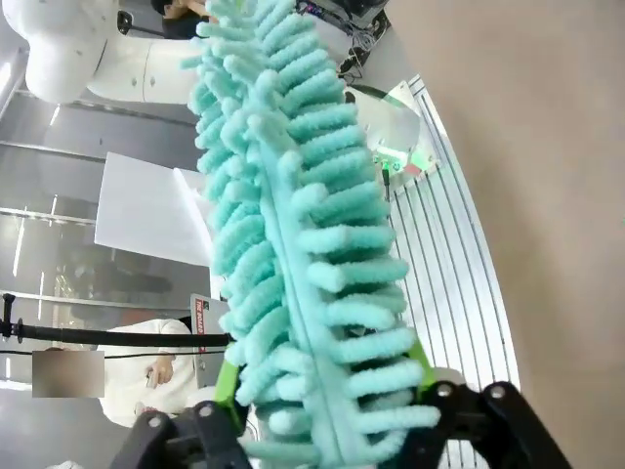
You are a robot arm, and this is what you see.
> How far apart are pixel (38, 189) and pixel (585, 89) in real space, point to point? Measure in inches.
126.2 inches
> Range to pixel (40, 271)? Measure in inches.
79.1 inches
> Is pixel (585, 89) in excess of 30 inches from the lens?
no
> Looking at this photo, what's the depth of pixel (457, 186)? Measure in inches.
24.2 inches
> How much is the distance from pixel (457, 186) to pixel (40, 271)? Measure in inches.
104.8 inches
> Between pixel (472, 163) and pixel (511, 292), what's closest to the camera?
pixel (511, 292)
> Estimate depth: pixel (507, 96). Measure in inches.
15.7 inches
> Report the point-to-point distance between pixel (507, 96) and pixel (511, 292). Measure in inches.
10.3 inches
